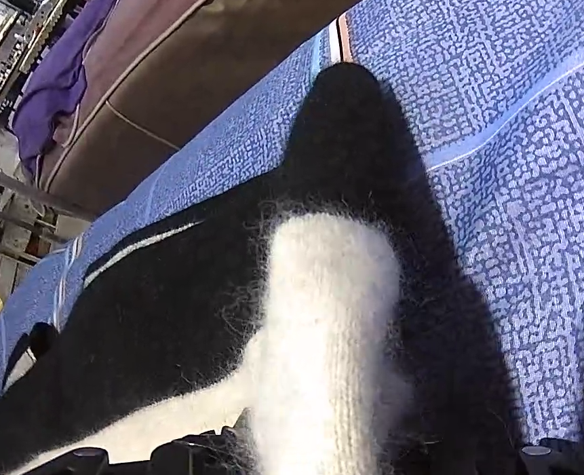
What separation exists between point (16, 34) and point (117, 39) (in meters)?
4.358

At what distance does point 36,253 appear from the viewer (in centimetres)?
290.9

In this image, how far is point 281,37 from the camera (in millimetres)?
686

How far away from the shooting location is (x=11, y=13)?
13.413 feet

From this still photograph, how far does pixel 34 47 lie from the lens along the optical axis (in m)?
2.841

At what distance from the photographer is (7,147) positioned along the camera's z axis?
347.7cm

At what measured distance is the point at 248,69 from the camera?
2.373ft

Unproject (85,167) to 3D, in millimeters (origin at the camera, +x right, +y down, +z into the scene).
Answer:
(-376, -135, 869)

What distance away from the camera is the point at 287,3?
0.646 meters

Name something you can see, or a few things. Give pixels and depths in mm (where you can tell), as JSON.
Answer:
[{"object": "purple cloth", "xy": [61, 76], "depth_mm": 850}, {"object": "garment", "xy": [324, 339]}]

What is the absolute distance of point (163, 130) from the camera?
0.803 m

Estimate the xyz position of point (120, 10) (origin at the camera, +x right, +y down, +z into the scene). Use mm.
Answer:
(-337, -451, 885)
